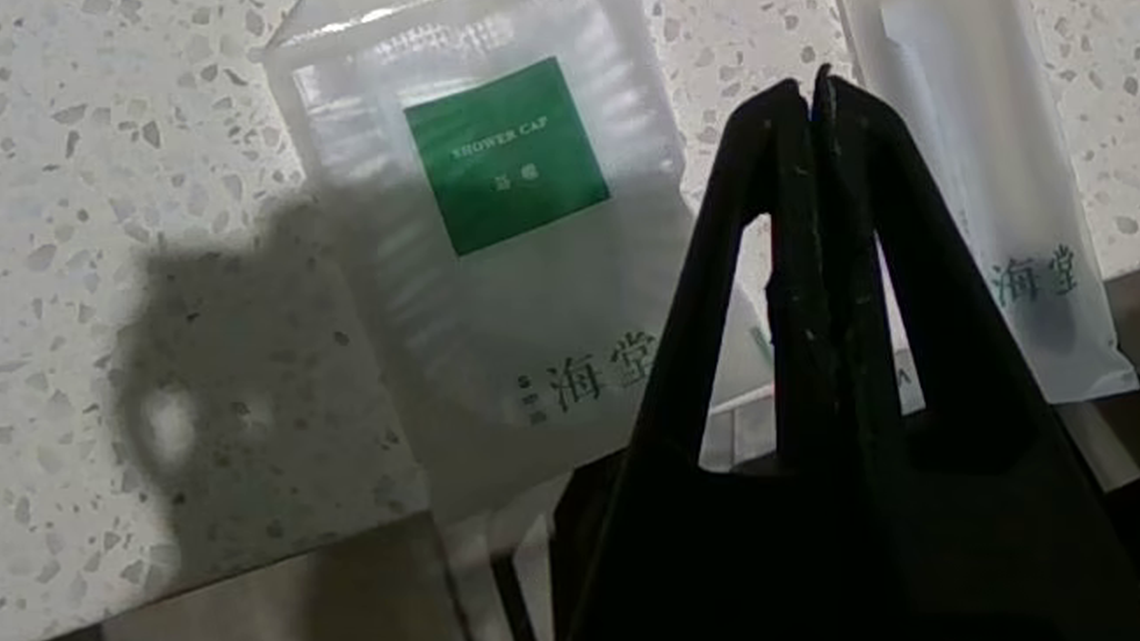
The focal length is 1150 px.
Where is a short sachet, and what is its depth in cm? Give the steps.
Location: (487, 165)
Edges: (346, 271), (681, 143)
Span in the image = √((681 - 346)² + (271 - 143)²) = 359 px
True span ≈ 6.3 cm
Distance = focal length · true span / span in the image = 1150 · 6.3 / 359 = 20.2 cm
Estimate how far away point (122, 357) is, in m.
0.195
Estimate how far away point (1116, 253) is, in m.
0.242
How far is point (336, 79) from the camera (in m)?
0.199
